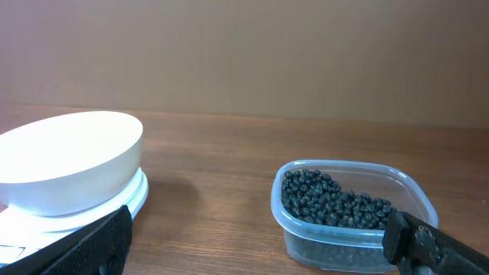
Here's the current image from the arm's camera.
Could you tell me how far to the left or right the white scale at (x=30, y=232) is from the fingers?
=> 25.0 cm left.
How far to the left or right of where the gripper is pointing is the white bowl at (x=70, y=153)?
=> Around 27.0 cm left.
18 cm forward along the gripper axis — would that still leave it short of the white scale?
=> Nope
